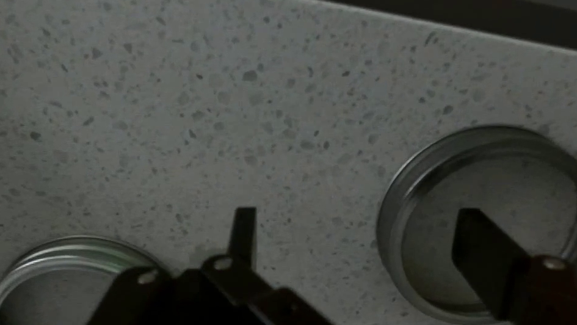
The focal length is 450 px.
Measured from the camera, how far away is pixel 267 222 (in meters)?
0.19

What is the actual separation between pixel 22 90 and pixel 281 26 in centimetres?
10.0

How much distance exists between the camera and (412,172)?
0.595ft

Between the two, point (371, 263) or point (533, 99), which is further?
point (371, 263)

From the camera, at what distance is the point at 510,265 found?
12.9 centimetres

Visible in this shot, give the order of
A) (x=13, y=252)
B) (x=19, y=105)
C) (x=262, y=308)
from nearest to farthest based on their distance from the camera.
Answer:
(x=262, y=308), (x=19, y=105), (x=13, y=252)

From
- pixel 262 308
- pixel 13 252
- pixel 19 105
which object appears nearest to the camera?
pixel 262 308

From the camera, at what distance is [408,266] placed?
0.20m

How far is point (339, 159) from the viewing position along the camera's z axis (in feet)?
0.60

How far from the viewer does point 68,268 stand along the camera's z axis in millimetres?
178

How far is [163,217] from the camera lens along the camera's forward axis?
7.42 inches

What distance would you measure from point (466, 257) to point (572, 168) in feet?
0.21

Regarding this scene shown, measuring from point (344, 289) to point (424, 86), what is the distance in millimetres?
97

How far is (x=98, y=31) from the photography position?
0.16m

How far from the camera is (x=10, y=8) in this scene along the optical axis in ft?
0.52

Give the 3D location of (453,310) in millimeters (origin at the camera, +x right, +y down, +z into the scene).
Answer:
(75, 67, 204)

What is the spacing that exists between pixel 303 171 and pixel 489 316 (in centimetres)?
11.1

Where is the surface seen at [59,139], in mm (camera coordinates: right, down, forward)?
(-91, -9, 174)

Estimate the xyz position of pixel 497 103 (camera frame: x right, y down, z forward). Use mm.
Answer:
(81, -23, 180)

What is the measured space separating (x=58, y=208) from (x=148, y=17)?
88 millimetres

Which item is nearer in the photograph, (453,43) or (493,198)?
(453,43)

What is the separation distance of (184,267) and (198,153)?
0.179 feet

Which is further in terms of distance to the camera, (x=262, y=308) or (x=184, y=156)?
(x=184, y=156)
